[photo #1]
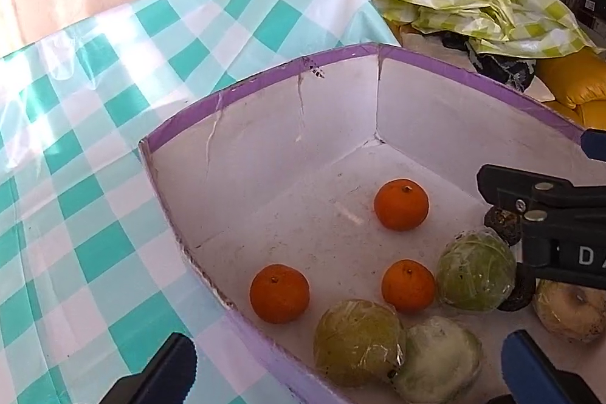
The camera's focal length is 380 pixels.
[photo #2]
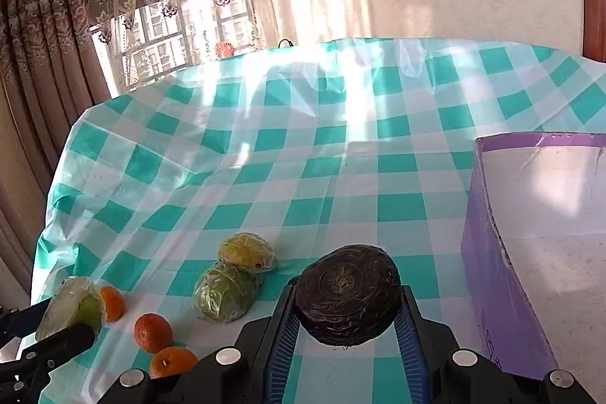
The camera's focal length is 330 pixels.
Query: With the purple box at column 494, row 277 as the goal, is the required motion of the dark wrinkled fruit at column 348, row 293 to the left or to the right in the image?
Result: Right.
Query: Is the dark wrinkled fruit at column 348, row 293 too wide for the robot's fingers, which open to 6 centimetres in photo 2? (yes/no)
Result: No.
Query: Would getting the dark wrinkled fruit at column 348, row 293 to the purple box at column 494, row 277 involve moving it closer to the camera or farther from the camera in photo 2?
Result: Farther.
